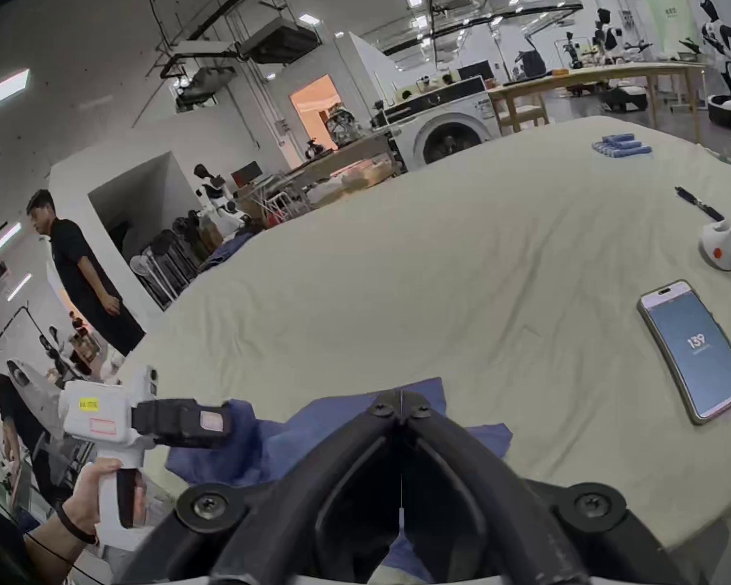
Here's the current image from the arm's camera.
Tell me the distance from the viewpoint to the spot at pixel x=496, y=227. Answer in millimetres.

I'd say 435 mm.

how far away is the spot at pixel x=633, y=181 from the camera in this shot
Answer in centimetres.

Looks like 32.1 cm.

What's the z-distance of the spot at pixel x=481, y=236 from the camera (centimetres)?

Roughly 43.8 cm from the viewpoint.

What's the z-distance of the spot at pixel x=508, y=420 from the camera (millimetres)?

The depth is 207 mm.

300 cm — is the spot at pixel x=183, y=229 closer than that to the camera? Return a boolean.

False

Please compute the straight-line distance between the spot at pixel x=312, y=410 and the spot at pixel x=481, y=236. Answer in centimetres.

approx 37.7 cm

